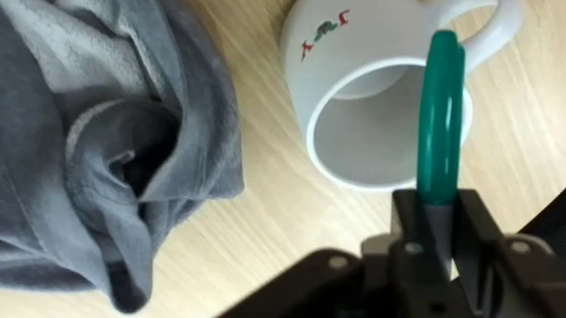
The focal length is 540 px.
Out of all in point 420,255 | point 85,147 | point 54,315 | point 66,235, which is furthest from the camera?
point 54,315

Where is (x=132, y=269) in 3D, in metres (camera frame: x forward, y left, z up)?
(0.369, 0.100, -0.074)

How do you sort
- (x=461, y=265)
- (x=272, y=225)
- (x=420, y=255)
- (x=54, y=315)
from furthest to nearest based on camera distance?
(x=54, y=315) → (x=272, y=225) → (x=461, y=265) → (x=420, y=255)

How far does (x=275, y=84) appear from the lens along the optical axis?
0.374m

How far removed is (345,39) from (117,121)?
14.0cm

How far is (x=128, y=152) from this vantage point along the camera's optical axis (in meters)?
0.323

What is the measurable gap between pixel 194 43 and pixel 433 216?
0.214 m

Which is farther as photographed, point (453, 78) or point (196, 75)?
point (196, 75)

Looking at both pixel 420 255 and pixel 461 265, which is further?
pixel 461 265

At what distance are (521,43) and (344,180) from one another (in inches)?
7.24

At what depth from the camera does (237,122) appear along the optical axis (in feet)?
1.203

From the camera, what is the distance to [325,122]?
0.313 metres

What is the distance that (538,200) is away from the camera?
1.560 feet

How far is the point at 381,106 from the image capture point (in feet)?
1.126

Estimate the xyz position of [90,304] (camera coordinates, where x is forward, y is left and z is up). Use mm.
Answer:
(514, 177, -135)

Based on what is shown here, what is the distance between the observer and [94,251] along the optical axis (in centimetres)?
37.4

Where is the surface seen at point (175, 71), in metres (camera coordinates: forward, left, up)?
(0.299, 0.057, 0.048)

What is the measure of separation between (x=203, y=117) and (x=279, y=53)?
0.065 m

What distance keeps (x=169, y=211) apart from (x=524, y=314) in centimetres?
31.6

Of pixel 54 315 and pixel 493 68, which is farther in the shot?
pixel 54 315

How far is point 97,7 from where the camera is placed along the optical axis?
0.302 meters

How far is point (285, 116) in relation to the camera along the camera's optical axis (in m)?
0.394
